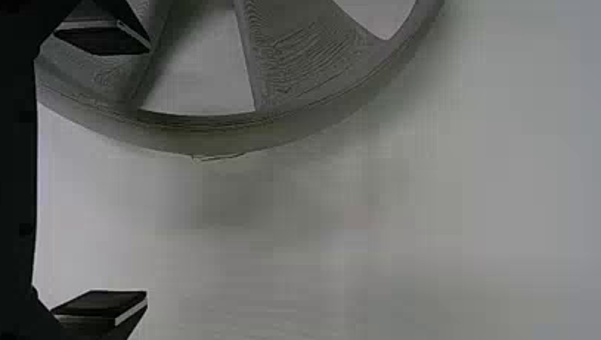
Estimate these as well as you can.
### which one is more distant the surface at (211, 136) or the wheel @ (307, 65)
wheel @ (307, 65)

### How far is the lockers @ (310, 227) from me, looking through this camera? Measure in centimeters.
Lockers not visible.

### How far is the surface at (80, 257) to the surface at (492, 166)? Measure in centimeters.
26.5

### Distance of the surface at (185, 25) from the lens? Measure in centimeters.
20.3

